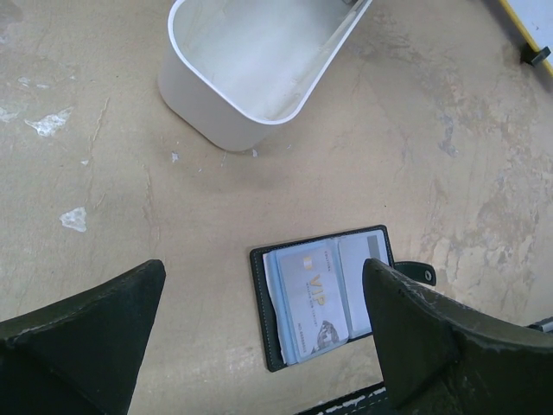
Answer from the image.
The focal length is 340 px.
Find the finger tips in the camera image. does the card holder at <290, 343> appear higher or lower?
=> The card holder at <290, 343> is lower in the camera image.
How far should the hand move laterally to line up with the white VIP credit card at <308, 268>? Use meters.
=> About 0.033 m right.
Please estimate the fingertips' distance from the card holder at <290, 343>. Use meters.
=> approx 0.158 m
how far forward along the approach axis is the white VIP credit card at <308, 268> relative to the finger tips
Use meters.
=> Approximately 0.081 m.
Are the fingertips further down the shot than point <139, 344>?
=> No.
